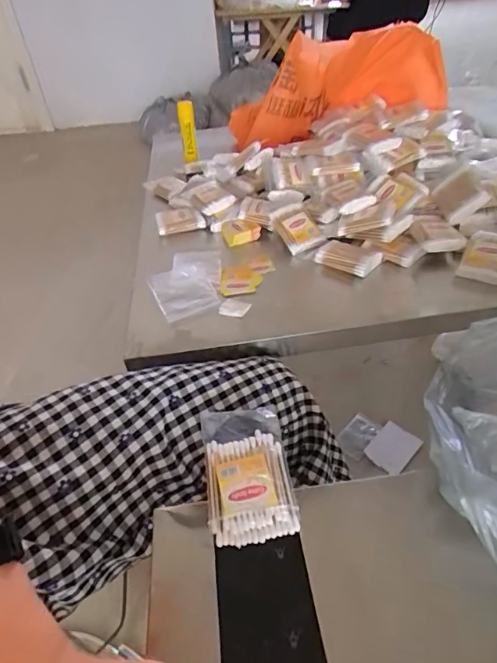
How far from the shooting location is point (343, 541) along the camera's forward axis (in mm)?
785

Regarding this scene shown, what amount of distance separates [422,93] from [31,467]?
2.783 feet

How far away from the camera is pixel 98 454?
0.35 m

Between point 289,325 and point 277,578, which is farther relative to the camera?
point 289,325

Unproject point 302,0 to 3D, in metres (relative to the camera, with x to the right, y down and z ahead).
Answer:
(0.259, -1.578, 2.082)

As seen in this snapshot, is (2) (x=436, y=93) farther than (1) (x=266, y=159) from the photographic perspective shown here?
Yes

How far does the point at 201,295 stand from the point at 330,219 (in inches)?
8.95

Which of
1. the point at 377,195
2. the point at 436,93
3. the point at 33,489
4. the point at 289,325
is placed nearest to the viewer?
the point at 33,489

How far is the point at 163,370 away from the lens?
0.43m

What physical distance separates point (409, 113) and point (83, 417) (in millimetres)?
638

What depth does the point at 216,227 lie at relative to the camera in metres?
0.68

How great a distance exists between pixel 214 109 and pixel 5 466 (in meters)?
2.37

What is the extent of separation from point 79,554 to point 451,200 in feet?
2.00

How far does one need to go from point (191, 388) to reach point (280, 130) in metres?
0.70

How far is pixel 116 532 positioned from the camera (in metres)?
0.36

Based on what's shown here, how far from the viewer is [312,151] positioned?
26.96 inches

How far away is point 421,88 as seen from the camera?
771mm

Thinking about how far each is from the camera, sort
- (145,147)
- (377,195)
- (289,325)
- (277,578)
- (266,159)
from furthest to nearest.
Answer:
(145,147) → (266,159) → (377,195) → (289,325) → (277,578)

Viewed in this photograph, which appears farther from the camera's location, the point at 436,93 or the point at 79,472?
the point at 436,93

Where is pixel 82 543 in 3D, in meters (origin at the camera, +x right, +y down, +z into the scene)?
(-0.127, 0.163, 0.335)

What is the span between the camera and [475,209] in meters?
0.59

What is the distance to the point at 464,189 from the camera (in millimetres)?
593

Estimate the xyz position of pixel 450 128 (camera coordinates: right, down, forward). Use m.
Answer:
(0.336, -0.338, 0.727)
